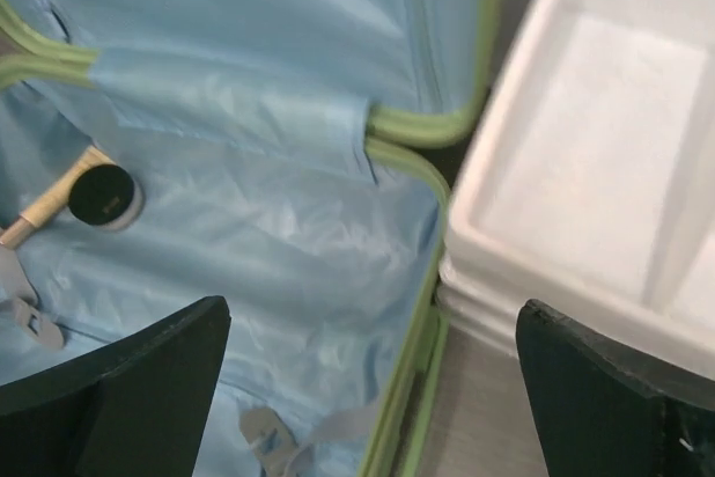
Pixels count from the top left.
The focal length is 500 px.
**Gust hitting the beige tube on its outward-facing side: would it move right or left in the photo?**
right

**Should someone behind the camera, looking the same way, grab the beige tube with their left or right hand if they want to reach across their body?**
right

